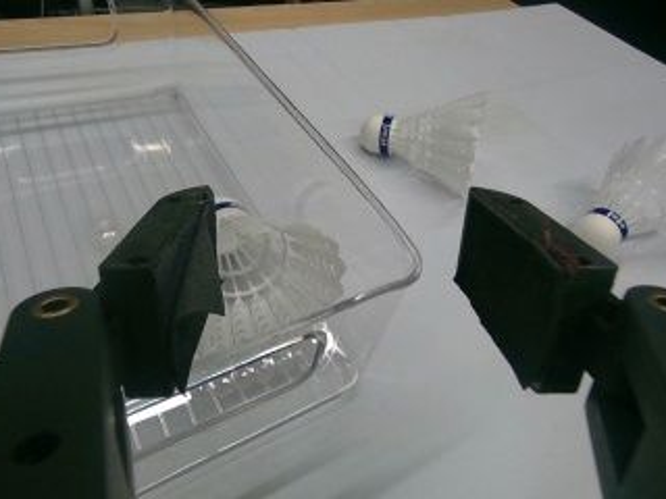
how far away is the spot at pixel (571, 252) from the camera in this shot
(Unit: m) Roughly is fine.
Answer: about 0.08 m
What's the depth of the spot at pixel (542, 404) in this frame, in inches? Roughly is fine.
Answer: about 8 in
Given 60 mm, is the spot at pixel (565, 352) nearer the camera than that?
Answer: no
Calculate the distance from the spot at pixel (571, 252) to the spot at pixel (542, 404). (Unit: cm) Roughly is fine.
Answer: about 15 cm
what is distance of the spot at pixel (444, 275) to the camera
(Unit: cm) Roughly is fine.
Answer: about 25 cm
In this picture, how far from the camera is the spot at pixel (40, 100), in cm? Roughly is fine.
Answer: about 28 cm
